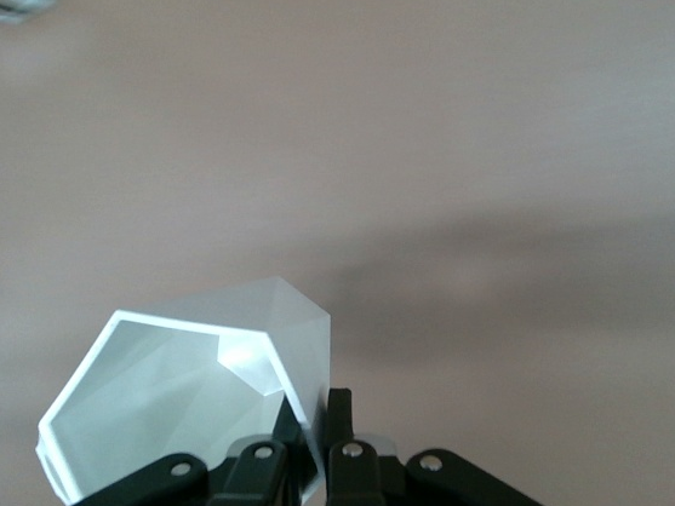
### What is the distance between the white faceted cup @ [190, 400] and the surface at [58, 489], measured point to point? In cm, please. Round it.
5

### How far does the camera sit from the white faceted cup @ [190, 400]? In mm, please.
191

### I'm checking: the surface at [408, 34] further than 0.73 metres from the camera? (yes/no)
no

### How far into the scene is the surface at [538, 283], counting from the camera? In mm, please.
313

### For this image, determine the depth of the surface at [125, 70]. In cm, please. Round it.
45

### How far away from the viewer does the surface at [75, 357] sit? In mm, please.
543

